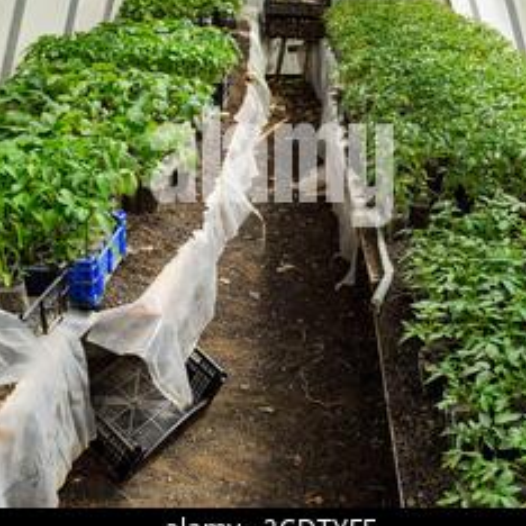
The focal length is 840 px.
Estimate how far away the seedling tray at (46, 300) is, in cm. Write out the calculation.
Edges: (66, 270), (22, 319)
Real span ≈ 30.3 cm
Apparent span = sqrt((66 - 22)^2 + (319 - 270)^2) = 66 px
Distance = focal length * real span / apparent span = 840 * 30.3 / 66 = 385.6 cm
